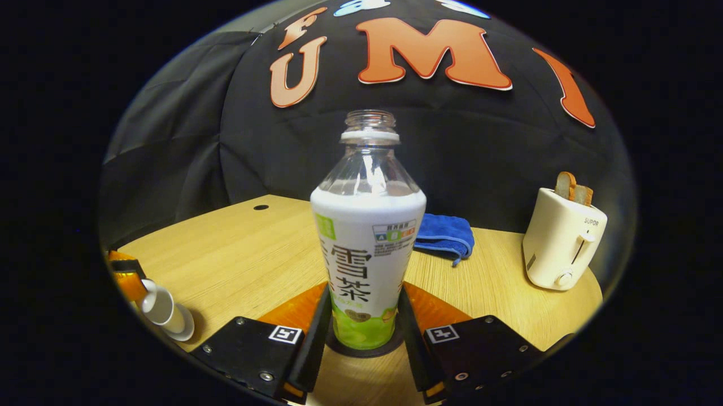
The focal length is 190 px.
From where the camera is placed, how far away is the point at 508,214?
1.036 feet

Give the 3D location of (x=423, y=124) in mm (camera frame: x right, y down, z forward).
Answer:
(123, -194, 324)

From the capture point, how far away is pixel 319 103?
1.299ft

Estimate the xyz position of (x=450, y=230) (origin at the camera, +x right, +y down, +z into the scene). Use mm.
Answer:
(144, 43, 276)

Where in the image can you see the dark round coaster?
(344, 349)

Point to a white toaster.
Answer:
[561,240]

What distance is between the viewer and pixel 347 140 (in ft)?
0.27

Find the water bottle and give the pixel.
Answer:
(367, 237)

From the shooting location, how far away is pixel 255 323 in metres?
0.06

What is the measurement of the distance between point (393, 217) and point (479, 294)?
218 mm

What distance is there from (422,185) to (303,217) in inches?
12.02

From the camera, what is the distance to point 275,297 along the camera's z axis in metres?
0.19

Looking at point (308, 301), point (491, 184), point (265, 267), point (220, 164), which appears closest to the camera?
point (308, 301)

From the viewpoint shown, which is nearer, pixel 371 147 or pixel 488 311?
pixel 371 147

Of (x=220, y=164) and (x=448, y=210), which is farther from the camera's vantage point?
(x=220, y=164)

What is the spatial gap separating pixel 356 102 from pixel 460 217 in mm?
377

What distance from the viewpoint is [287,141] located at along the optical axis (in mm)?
491

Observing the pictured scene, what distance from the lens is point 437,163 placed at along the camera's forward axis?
0.35 m

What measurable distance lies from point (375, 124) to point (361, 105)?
1.187 ft

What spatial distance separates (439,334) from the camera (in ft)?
0.20
